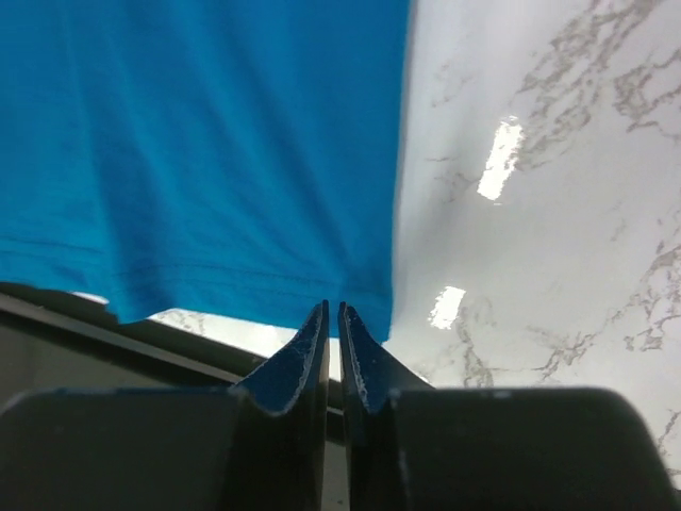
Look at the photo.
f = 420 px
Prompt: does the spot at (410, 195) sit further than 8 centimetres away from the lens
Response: Yes

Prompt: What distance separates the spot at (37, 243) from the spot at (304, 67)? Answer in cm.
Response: 14.8 centimetres

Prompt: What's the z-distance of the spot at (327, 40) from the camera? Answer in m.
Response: 0.134 metres

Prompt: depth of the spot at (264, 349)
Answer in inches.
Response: 7.5 inches

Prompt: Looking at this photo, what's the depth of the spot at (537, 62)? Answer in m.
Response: 0.125 metres

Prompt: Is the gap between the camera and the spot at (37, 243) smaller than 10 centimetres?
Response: No

